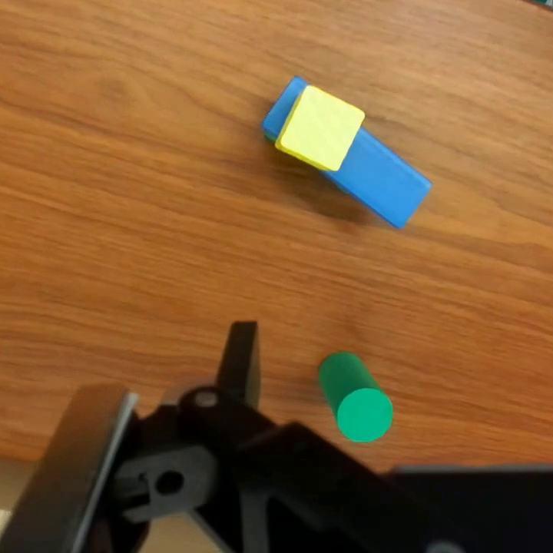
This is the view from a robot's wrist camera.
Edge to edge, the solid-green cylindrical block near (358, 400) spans 2.8 cm.
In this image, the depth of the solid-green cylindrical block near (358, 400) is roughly 29.6 cm.
